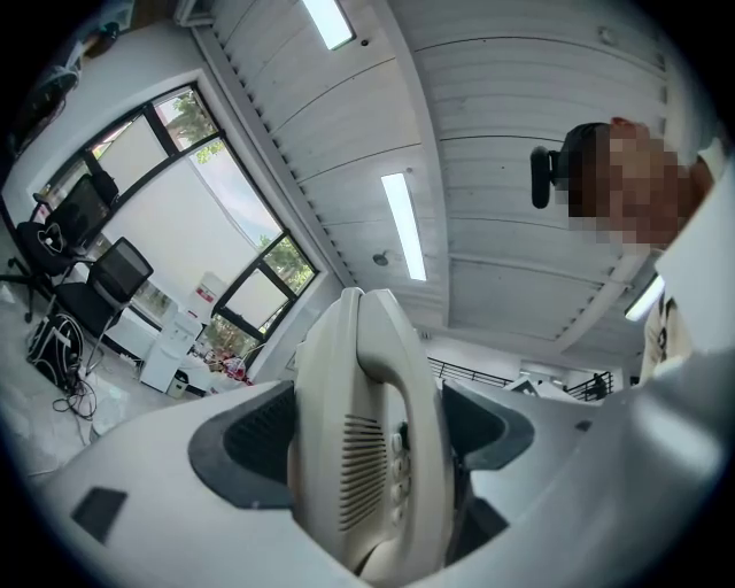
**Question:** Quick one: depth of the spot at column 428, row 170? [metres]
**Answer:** 1.20 metres

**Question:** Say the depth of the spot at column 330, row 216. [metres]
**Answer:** 2.47 metres

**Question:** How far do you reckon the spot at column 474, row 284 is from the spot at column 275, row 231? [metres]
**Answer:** 3.16 metres

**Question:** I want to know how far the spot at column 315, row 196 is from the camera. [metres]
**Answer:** 2.26 metres

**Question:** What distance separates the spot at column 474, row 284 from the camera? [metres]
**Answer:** 2.18 metres

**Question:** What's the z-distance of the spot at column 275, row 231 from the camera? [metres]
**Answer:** 2.54 metres

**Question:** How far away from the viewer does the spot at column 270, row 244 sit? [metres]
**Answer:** 2.44 metres

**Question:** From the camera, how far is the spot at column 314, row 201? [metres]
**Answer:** 2.35 metres

